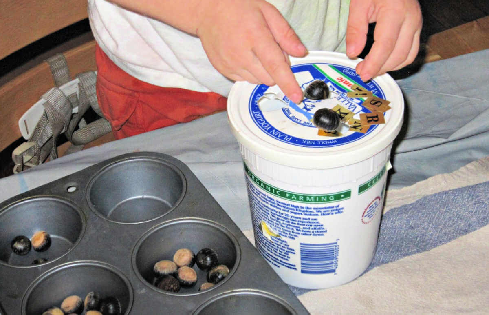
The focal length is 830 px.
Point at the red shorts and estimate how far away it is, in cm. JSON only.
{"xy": [146, 100], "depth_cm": 77.7}
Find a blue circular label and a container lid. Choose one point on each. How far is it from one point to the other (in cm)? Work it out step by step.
Blue circular label: pixel (310, 107), depth ≈ 55.9 cm
Container lid: pixel (296, 119), depth ≈ 55.0 cm
Gap across the image ≈ 1.3 cm
Depth gap = 55.9 − 55.0 = 0.9 cm
Total distance = √(gap across the image² + depth gap²) = √(1.3² + 0.9²) = 1.6 cm
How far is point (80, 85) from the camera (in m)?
0.83
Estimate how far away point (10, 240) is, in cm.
63.0
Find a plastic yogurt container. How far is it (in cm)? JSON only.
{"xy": [315, 173], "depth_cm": 51.9}
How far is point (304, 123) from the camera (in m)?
0.55
